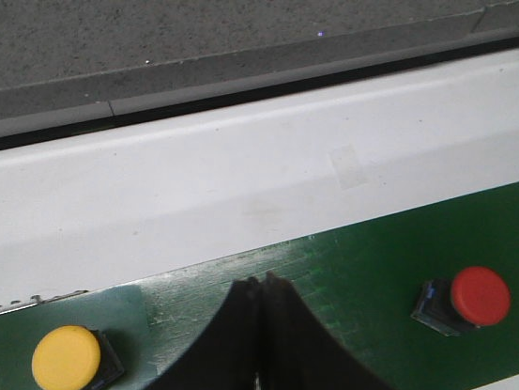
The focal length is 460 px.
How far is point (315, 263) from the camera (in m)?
0.369
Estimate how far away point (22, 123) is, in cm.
44.0
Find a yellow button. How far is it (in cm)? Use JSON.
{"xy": [66, 359], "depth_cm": 27.0}
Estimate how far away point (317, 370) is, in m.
0.075
